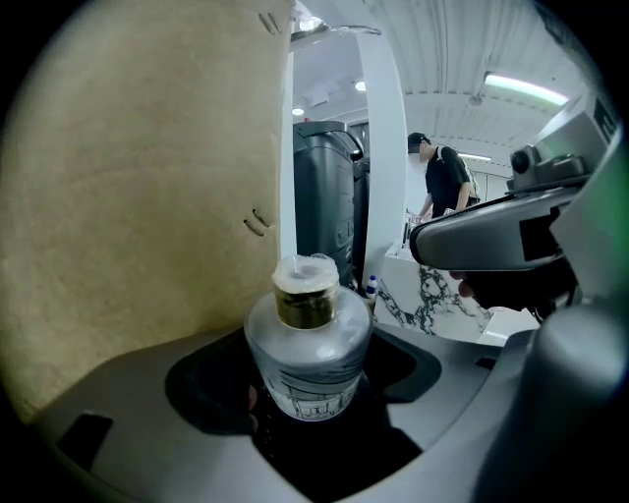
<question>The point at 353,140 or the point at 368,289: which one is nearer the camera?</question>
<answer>the point at 353,140</answer>
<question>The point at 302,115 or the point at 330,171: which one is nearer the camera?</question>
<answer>the point at 330,171</answer>
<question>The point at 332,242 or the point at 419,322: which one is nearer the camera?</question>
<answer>the point at 419,322</answer>
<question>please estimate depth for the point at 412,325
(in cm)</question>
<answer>about 49.8 cm</answer>
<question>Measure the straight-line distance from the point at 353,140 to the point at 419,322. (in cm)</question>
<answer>about 84.9 cm</answer>
